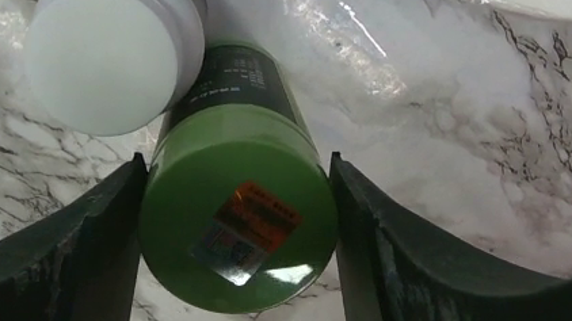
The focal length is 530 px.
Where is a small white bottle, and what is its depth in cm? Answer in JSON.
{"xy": [115, 35], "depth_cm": 13.0}
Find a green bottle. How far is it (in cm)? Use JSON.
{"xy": [239, 214], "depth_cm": 12.8}
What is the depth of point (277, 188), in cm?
12.6
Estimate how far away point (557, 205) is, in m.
0.260
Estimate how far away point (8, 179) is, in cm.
23.4
